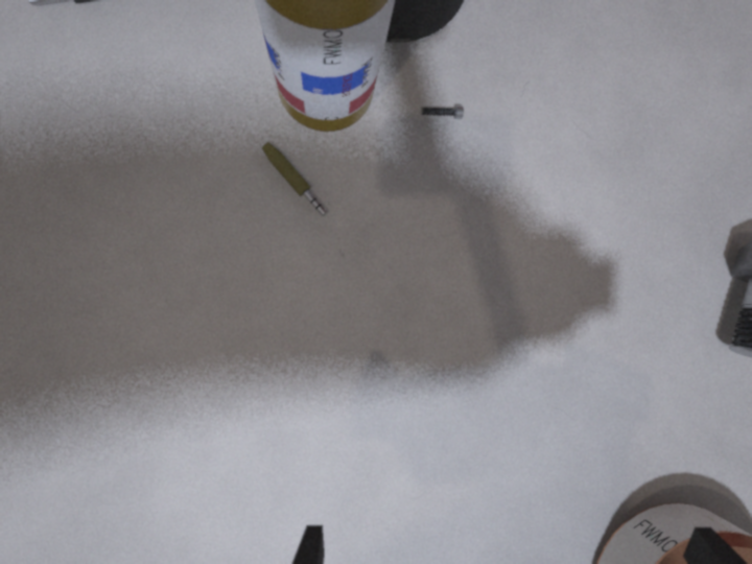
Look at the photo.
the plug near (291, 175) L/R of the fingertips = left
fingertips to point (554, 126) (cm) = 19
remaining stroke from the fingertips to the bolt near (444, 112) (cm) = 16
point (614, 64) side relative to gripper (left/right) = right
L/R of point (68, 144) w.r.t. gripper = left
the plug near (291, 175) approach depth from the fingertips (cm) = 13
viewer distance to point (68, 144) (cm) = 20
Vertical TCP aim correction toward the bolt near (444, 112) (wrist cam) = up
